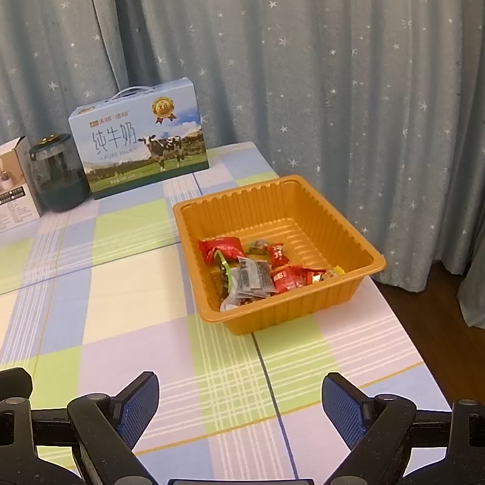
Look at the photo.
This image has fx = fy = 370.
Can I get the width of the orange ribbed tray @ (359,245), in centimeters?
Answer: I'd say 21.6cm.
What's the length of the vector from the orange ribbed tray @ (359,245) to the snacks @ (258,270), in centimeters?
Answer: Just about 13.2cm.
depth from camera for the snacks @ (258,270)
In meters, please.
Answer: 0.473m from the camera.
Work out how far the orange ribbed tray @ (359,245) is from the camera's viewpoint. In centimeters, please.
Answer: I'd say 42.8cm.
